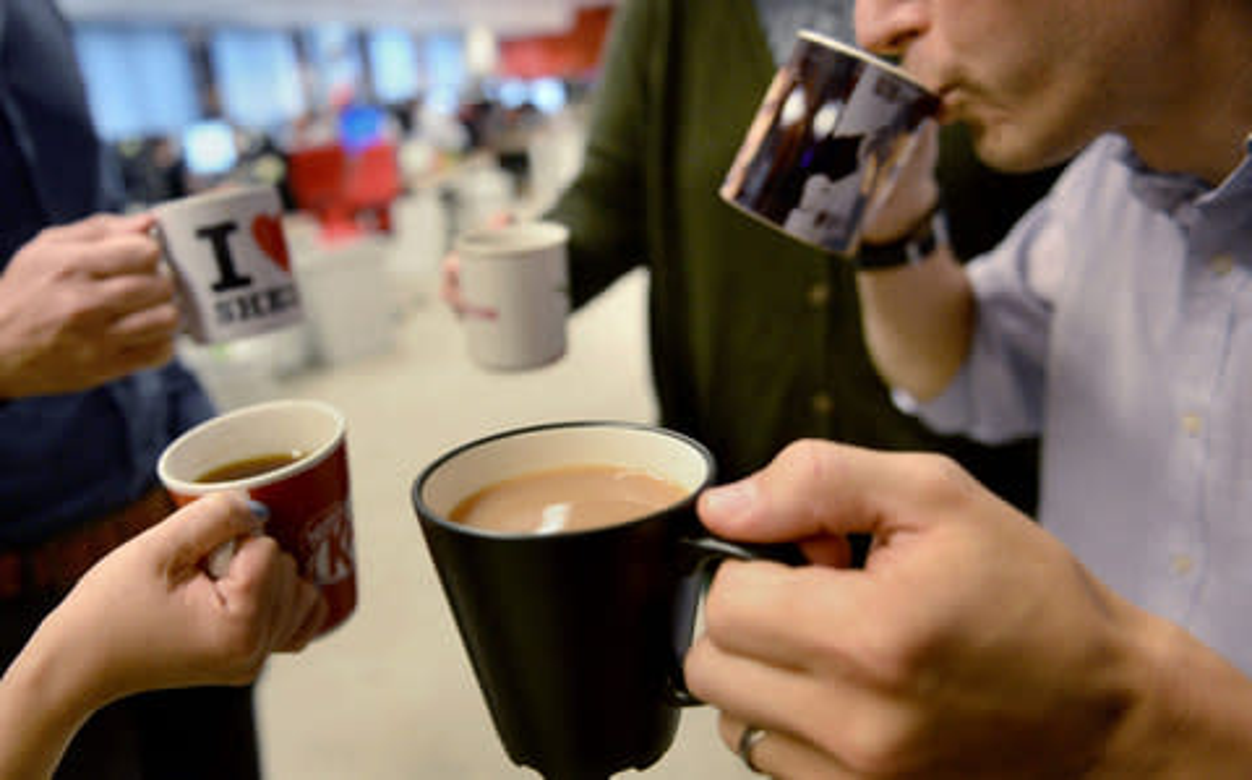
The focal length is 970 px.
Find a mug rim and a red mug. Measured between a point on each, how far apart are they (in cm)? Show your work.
Mug rim: pixel (564, 533), depth ≈ 30.0 cm
Red mug: pixel (280, 483), depth ≈ 36.8 cm
Offset across the image ≈ 11.3 cm
Depth offset = 36.8 - 30.0 = 6.8 cm
Total distance = sqrt(offset across the image^2 + depth offset^2) = sqrt(11.3^2 + 6.8^2) = 13.2 cm
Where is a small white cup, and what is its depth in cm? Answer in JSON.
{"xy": [230, 262], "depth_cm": 59.1}
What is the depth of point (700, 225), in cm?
85.5
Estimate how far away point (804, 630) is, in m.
0.31
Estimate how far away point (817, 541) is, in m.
0.33
